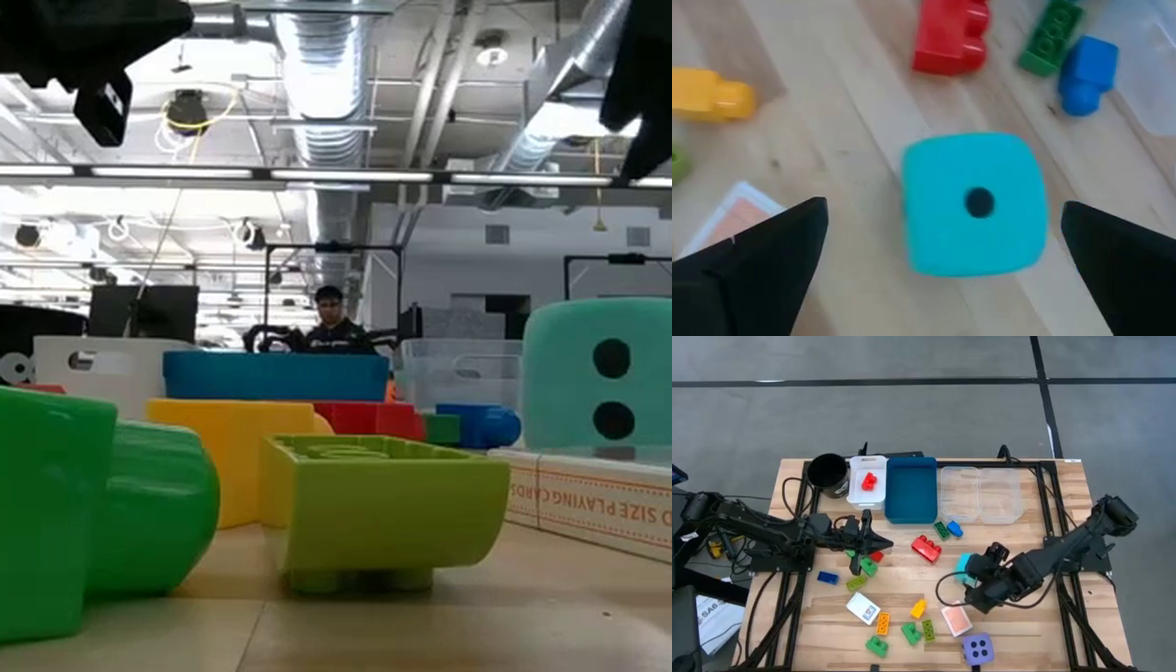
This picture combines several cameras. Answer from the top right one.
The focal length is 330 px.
Relative to the gripper, the die at pixel (975,204) is on the right.
The approach-axis offset between the TCP and the die at pixel (975,204) is 6.2 cm.
